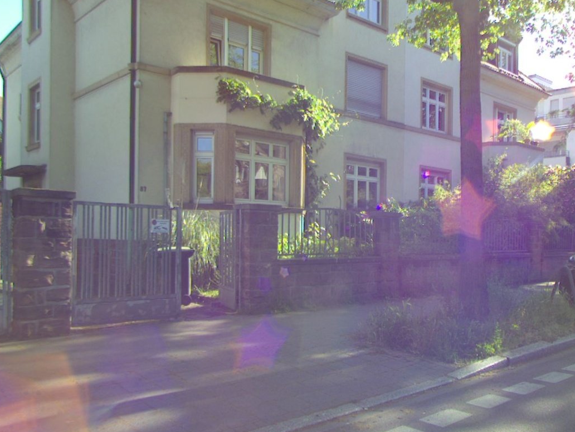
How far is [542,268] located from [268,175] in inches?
351

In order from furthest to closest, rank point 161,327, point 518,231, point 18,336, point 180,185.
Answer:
point 518,231 → point 180,185 → point 161,327 → point 18,336

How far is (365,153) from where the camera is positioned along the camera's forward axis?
18.4 m

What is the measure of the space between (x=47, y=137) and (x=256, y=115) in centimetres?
650

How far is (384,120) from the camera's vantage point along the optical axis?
19.0 meters

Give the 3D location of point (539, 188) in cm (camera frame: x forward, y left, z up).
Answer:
(2090, -978, 102)

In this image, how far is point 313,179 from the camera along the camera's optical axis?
16890mm

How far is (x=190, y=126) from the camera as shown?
1367 centimetres

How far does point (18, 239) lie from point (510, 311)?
22.4 feet

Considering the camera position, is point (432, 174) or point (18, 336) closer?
point (18, 336)

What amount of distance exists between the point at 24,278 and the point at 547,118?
41.8 metres

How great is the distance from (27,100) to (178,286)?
1238 cm

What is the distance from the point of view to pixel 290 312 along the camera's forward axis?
9.26m

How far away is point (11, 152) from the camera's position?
22137 mm

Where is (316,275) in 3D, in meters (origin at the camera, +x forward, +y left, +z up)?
(10.17, -0.55, -1.06)

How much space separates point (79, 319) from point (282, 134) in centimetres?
812

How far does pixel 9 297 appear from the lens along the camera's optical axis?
7.12m

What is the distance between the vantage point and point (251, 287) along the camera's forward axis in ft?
30.4

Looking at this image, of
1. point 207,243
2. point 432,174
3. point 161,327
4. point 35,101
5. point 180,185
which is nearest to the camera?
point 161,327

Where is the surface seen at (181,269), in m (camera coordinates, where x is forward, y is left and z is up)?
(10.61, 1.99, -0.98)

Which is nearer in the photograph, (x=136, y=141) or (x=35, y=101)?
(x=136, y=141)

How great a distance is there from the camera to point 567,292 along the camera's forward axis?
9.61 meters

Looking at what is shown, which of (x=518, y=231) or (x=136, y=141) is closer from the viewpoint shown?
(x=136, y=141)
